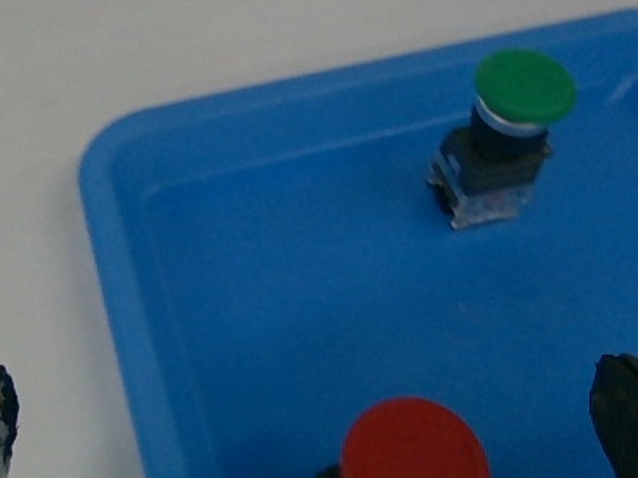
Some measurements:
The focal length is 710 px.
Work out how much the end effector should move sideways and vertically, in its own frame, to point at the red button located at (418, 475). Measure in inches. Right: 1.4 in, then down: 2.9 in.
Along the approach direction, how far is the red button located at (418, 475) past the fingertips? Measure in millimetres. 47 mm.
